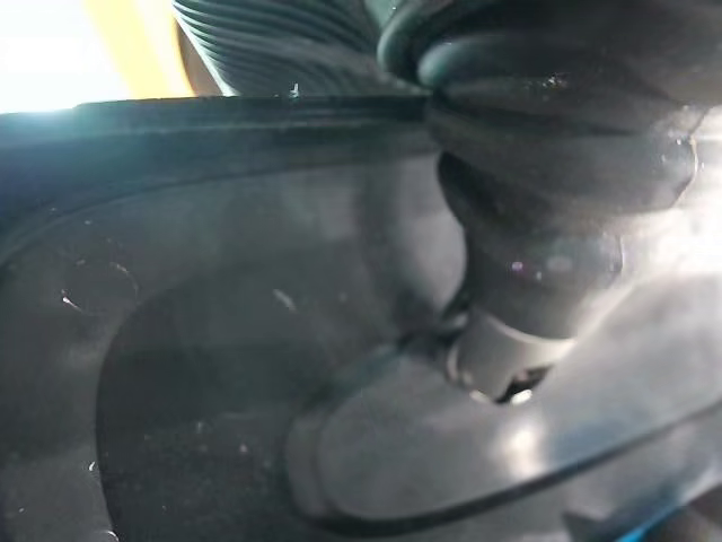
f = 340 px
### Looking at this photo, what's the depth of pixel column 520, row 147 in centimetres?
Depth: 5.6 centimetres.

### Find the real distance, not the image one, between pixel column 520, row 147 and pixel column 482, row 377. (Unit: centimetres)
approx 6.2 centimetres

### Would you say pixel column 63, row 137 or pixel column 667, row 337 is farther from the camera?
Pixel column 667, row 337 sits farther back.

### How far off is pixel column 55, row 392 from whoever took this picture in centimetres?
6.9 centimetres or so.

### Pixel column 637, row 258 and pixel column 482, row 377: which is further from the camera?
I think pixel column 482, row 377.

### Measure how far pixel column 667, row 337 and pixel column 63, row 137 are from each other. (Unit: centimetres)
The distance is about 18.4 centimetres.

